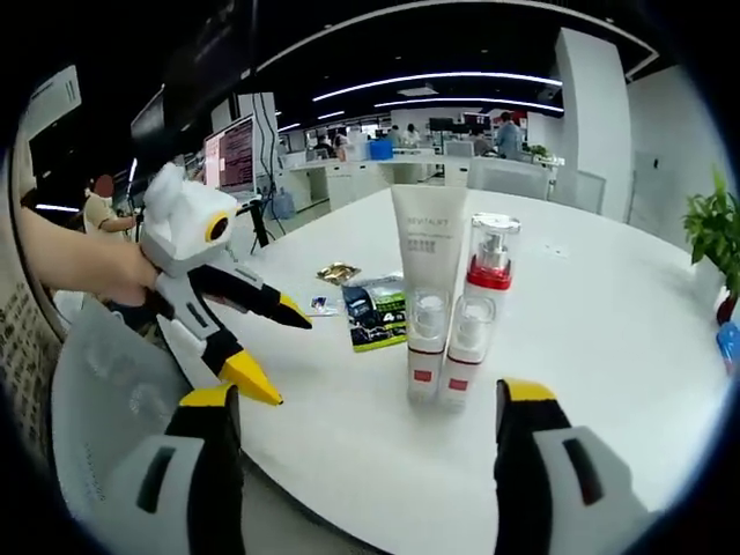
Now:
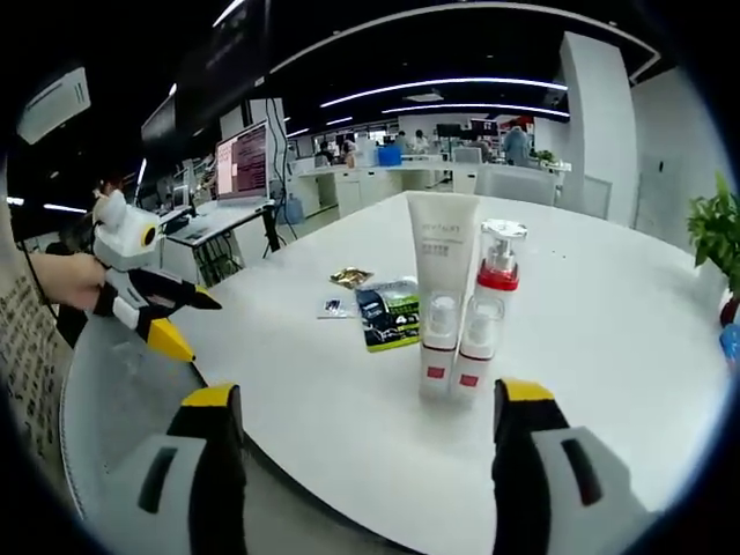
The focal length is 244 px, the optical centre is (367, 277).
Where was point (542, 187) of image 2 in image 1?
[535, 182]
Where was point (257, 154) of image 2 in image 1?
[244, 148]
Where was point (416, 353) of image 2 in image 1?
[404, 353]
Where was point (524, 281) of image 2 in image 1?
[517, 279]
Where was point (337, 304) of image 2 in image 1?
[323, 301]
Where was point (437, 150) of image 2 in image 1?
[429, 144]
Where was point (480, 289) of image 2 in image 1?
[470, 288]
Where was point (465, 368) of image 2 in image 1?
[454, 372]
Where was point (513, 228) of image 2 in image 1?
[506, 222]
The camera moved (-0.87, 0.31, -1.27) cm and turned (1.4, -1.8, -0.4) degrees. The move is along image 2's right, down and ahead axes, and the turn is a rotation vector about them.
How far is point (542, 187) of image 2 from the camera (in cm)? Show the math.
In image 1: (535, 182)
Lens distortion: too large to triangulate
Depth ≈ 87.9 cm
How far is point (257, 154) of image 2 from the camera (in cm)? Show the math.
In image 1: (244, 148)
Lens distortion: too large to triangulate
Depth ≈ 55.9 cm
